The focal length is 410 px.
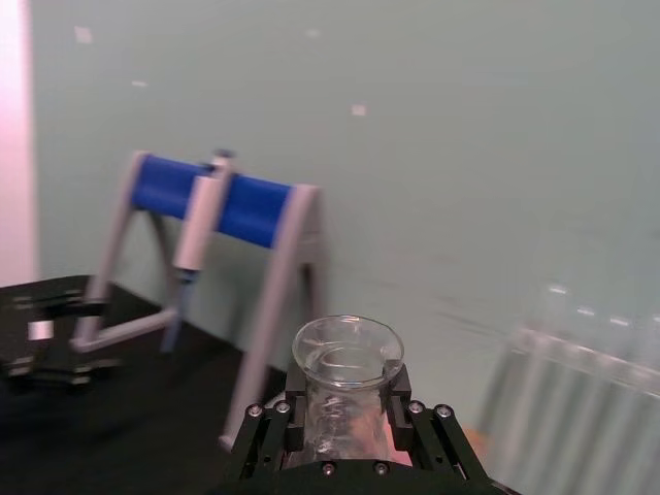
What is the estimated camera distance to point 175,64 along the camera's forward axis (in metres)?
0.62

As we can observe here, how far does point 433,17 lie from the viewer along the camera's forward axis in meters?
0.41

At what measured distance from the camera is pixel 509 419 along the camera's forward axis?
412mm

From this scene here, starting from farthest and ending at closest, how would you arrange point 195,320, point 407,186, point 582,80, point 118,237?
point 195,320
point 118,237
point 407,186
point 582,80

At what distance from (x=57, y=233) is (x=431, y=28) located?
35.40 inches

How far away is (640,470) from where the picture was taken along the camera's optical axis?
1.168 feet

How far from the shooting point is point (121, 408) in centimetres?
44.8

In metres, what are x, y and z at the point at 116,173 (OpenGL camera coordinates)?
(-0.393, 0.138, -0.751)

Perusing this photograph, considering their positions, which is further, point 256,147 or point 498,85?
point 256,147

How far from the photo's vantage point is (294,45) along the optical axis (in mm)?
502

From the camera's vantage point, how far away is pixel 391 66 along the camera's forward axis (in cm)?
43.7

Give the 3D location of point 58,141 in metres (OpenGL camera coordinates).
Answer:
(-0.573, 0.226, -0.856)

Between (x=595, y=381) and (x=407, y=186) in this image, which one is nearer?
(x=595, y=381)

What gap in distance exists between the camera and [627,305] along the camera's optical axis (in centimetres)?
34.7

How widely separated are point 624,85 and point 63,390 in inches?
20.60

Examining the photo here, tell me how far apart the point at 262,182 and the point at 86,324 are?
0.32 m

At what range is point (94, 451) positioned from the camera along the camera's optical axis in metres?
0.39

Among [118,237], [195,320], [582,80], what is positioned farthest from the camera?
[195,320]

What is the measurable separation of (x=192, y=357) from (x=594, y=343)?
0.49 metres

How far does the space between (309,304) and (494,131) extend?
27.1 centimetres

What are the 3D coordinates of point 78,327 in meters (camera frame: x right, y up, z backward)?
(-0.372, -0.120, -0.603)

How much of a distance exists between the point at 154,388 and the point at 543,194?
483mm
